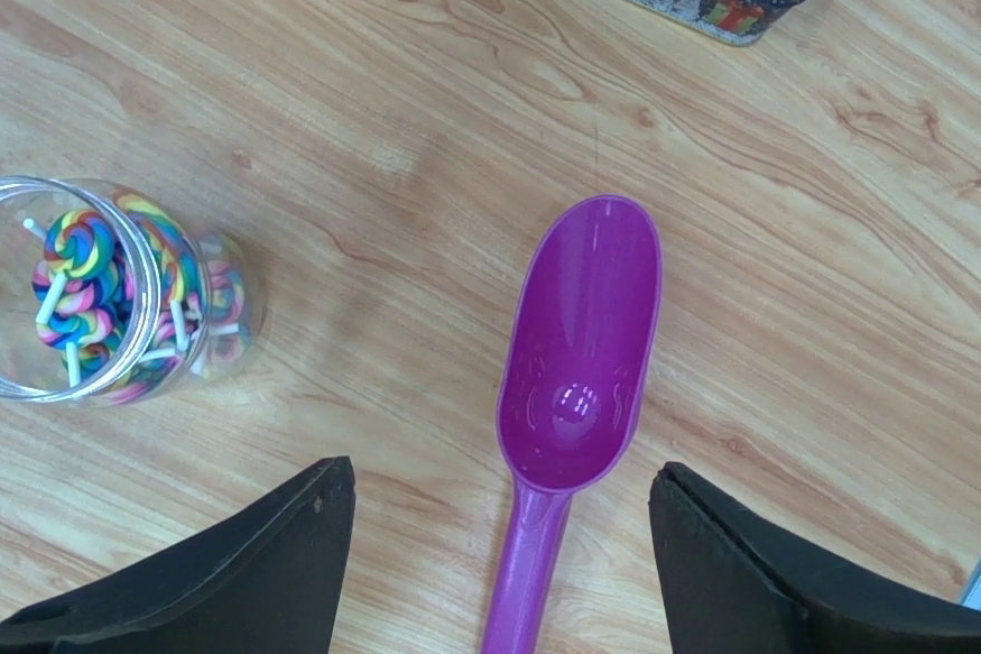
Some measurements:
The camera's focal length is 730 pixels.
**Question:** Left or right of the claw is the purple scoop at column 576, row 372?
**Answer:** Right, judging by the image.

**Question:** please estimate depth for the purple scoop at column 576, row 372
In centimetres, please.
**Answer:** Approximately 31.8 centimeters.

